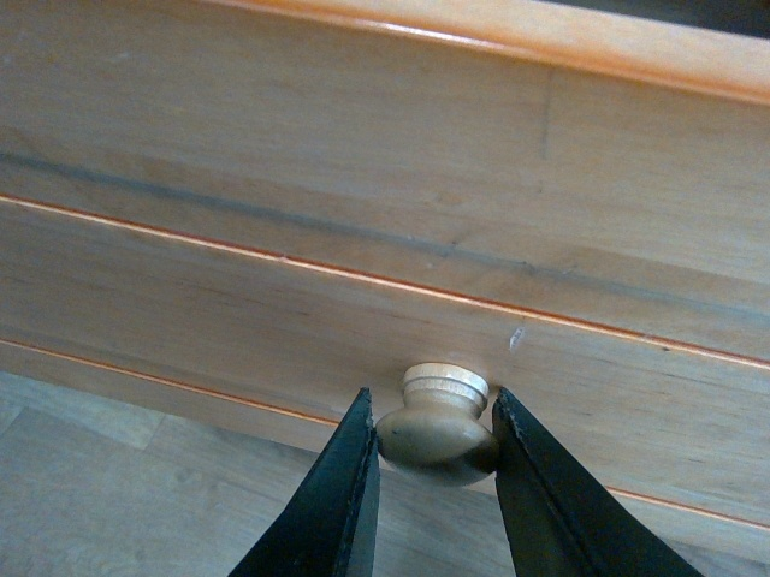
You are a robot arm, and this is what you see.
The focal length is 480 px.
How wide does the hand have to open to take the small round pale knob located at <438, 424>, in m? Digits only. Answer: 0.018
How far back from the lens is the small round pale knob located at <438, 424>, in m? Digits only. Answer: 0.084
